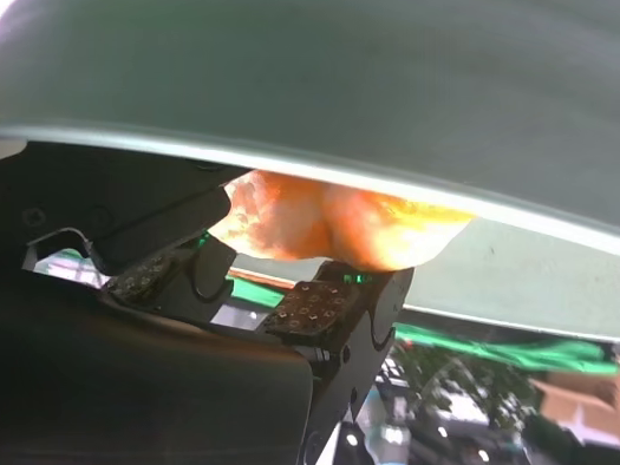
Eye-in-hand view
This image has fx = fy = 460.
Question: So how far away from us is pixel (374, 434) in this picture, in cm? Format: JSON
Answer: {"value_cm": 126.4}

Question: Quick one: pixel (502, 345) or pixel (570, 414), which is farther out from the camera? Format: JSON
Answer: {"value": "pixel (570, 414)"}

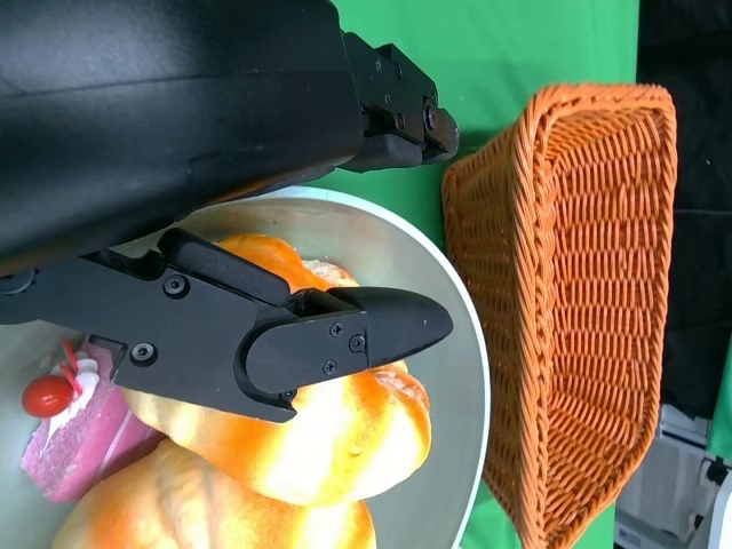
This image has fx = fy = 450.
Question: So how far away from us is pixel (313, 32) in this picture, in cm? Format: JSON
Answer: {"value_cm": 8.6}

Question: Quick one: pixel (546, 37) or pixel (89, 310), which is farther out from the camera? Format: JSON
Answer: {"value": "pixel (546, 37)"}

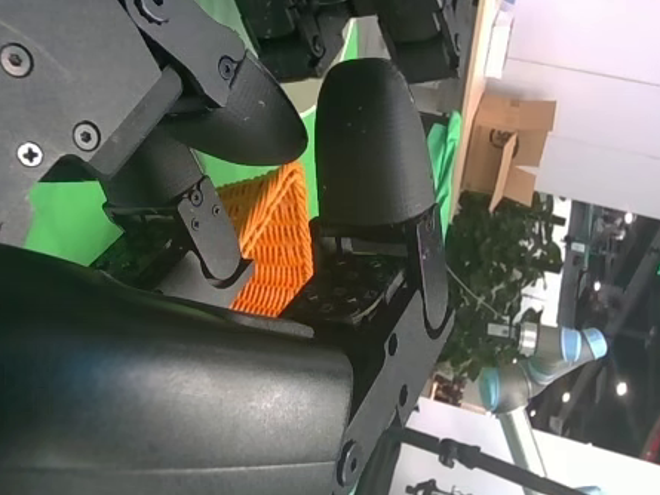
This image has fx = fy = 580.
Question: So how far away from us is pixel (466, 436) in this picture, in cm? Format: JSON
Answer: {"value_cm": 199.1}

Question: Quick one: pixel (45, 9) or pixel (499, 378), which is farther out from the camera? Format: JSON
Answer: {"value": "pixel (499, 378)"}

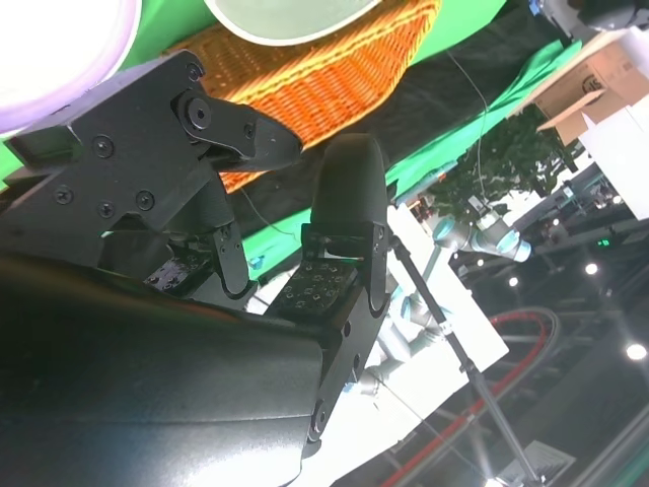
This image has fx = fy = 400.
Question: So how far away from us is pixel (473, 278) in this picture, in cm? Format: JSON
Answer: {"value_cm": 550.1}

Question: Quick one: pixel (532, 27) or pixel (525, 302), which is farther out from the camera? Format: JSON
Answer: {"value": "pixel (525, 302)"}

